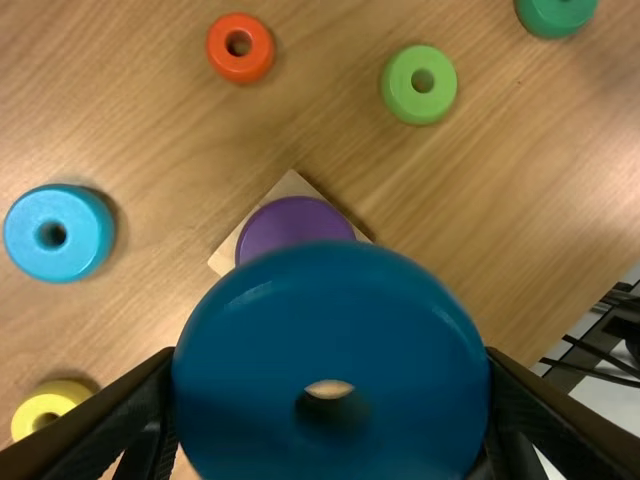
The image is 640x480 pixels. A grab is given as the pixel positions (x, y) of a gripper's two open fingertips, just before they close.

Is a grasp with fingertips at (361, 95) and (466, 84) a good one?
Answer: Yes

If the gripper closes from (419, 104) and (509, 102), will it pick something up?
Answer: No

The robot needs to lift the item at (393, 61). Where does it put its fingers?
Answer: [[381, 49], [447, 129]]

